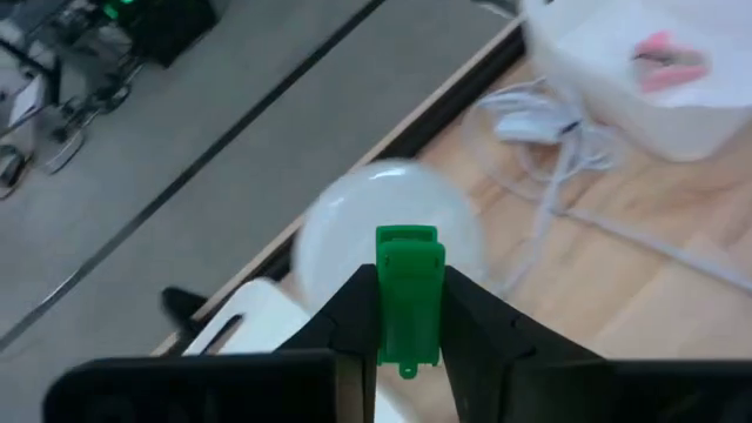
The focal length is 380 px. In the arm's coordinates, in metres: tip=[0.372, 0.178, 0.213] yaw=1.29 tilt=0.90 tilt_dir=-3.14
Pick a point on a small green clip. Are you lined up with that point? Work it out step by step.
Small green clip: at (409, 293)
Going straight down, the gripper lands at: (413, 281)
Offset right in the picture ≈ 0.002 m
Offset up in the picture ≈ -0.009 m
Picture right, in the arm's axes = (cos(yaw), sin(yaw)) = (cos(1.29), sin(1.29)) = (0.277, 0.961)
Picture up, in the arm's axes = (-sin(yaw), cos(yaw)) = (-0.961, 0.277)
Move = offset right * picture right + offset up * picture up = 0.002 * (0.277, 0.961) + (-0.009) * (-0.961, 0.277) = (0.009, -0.001) m
Goal = tip + move = (0.372, 0.178) + (0.009, -0.001) = (0.381, 0.177) m
Distance to move = sqrt(0.009^2 + (-0.001)^2) = 0.009 m
Lined up (within 0.02 m)? 0.009 < 0.02, so yes
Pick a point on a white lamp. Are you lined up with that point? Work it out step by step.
White lamp: at (341, 229)
Going straight down, the gripper lands at: (413, 281)
Offset right in the picture ≈ -0.047 m
Offset up in the picture ≈ 0.046 m
Picture right, in the arm's axes = (cos(yaw), sin(yaw)) = (cos(1.29), sin(1.29)) = (0.277, 0.961)
Picture up, in the arm's axes = (-sin(yaw), cos(yaw)) = (-0.961, 0.277)
Move = offset right * picture right + offset up * picture up = -0.047 * (0.277, 0.961) + 0.046 * (-0.961, 0.277) = (-0.057, -0.032) m
Goal = tip + move = (0.372, 0.178) + (-0.057, -0.032) = (0.315, 0.146) m
Distance to move = sqrt((-0.057)^2 + (-0.032)^2) = 0.065 m
Lined up (within 0.02 m)? 0.065 >= 0.02, so no
